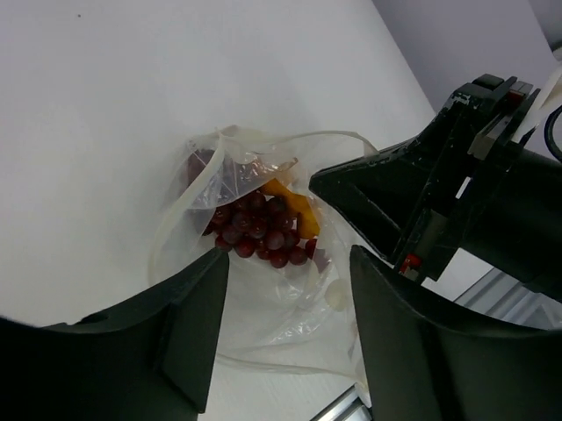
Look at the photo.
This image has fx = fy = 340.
Would the gripper still be short of the bag near (290, 307) after advancing 66 millimetres in the direction it points? (yes/no)
Yes.

